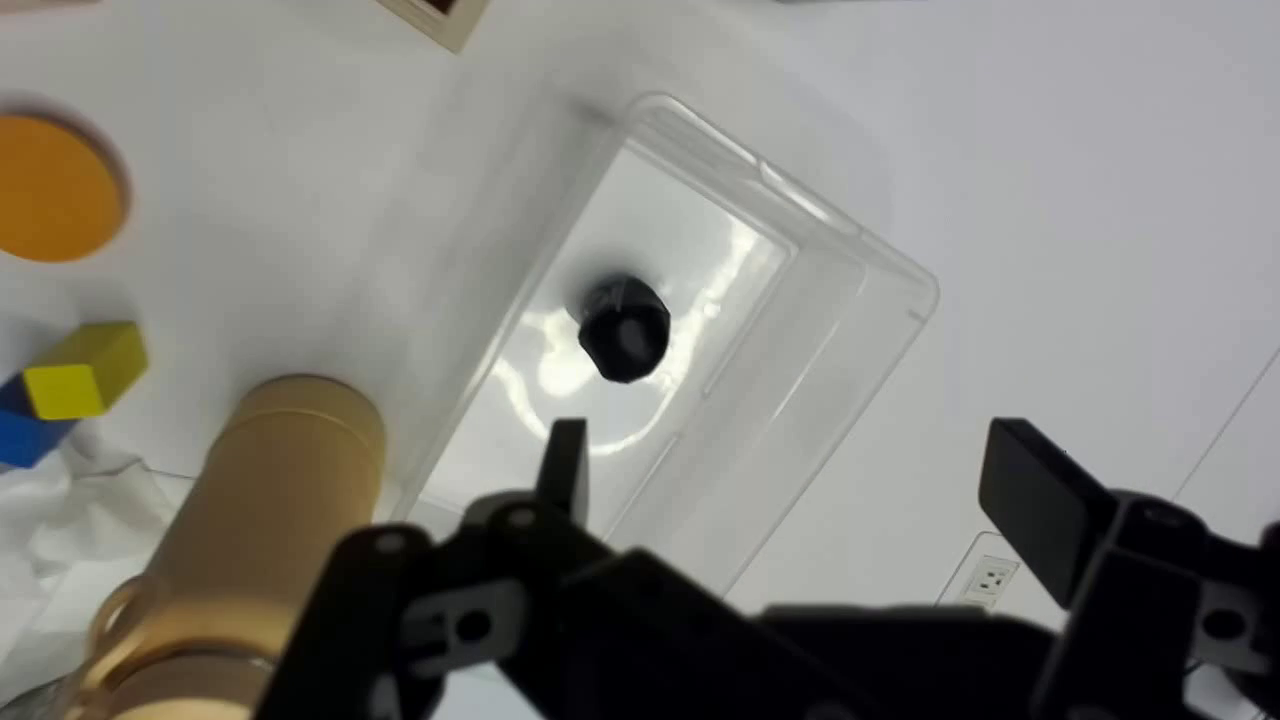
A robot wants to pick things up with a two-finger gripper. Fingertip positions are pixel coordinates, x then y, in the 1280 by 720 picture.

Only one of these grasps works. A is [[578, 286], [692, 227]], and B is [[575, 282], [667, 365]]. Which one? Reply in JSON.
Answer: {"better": "B", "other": "misses"}

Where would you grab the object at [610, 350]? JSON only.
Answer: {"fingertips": [[569, 356], [678, 296]]}

